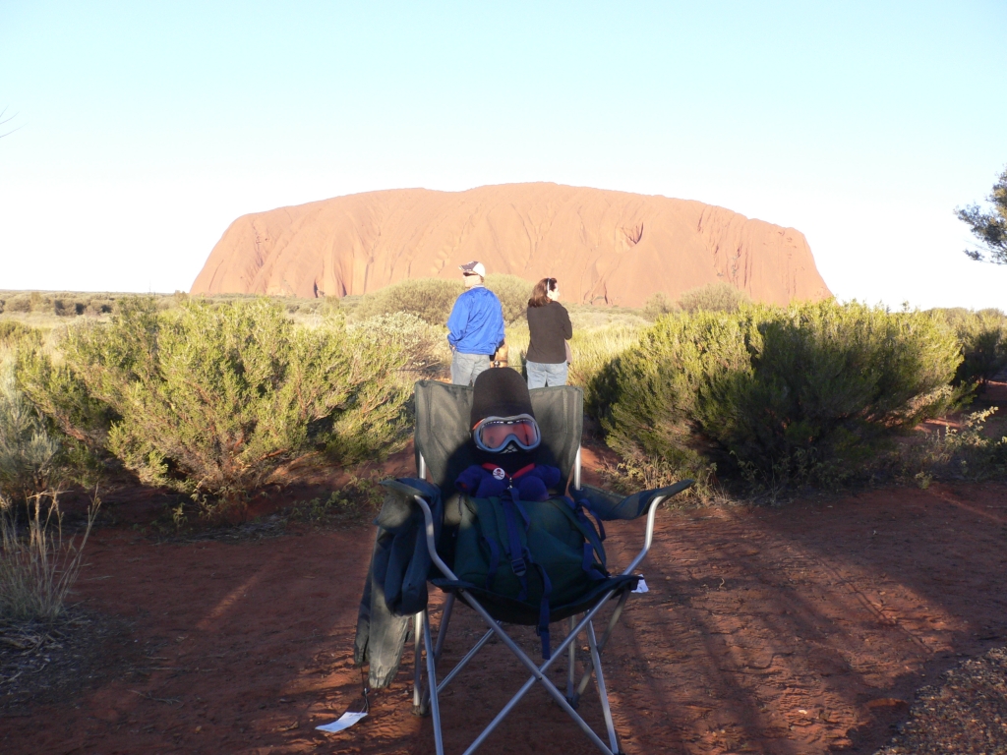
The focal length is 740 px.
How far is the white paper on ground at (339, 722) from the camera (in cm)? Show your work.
Edges: (322, 732), (365, 711)
Real size ≈ 16.6 cm
Size in the image = √((365 - 322)² + (732 - 711)²) = 48 px
Distance = focal length × real size / size in the image = 740 × 16.6 / 48 = 255.9 cm
